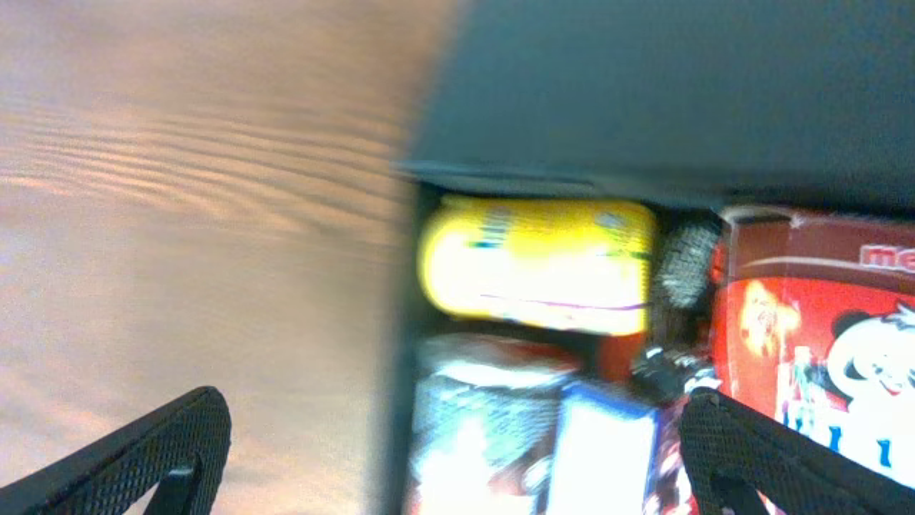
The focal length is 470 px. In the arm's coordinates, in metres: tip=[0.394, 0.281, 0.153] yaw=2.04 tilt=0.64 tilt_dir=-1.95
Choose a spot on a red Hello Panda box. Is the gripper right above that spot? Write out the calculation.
Red Hello Panda box: at (815, 309)
Spot straight below the gripper: (576, 344)
Gap right in the picture ~ 0.076 m
Gap up in the picture ~ 0.022 m
Picture right, in the arm's axes = (cos(yaw), sin(yaw)) = (cos(2.04), sin(2.04)) = (-0.452, 0.892)
Picture up, in the arm's axes = (-sin(yaw), cos(yaw)) = (-0.892, -0.452)
Move = gap right * picture right + gap up * picture up = 0.076 * (-0.452, 0.892) + 0.022 * (-0.892, -0.452) = (-0.054, 0.058) m
Target = tip + move = (0.394, 0.281) + (-0.054, 0.058) = (0.340, 0.339) m
Distance to move = sqrt((-0.054)**2 + 0.058**2) = 0.079 m
Lined up (within 0.02 m)? 0.079 >= 0.02, so no
